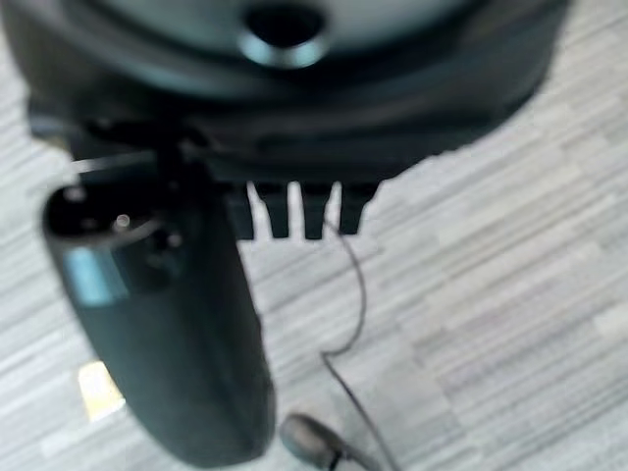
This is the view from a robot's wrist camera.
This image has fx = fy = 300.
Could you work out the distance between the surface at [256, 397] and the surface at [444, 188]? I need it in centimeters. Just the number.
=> 66.7
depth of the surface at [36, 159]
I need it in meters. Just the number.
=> 0.931
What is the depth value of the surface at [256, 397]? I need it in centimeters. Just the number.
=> 9.1
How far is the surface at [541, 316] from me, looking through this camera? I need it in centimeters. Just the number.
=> 57.0
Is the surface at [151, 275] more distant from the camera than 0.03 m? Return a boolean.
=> True
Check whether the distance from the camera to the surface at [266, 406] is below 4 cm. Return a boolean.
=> False
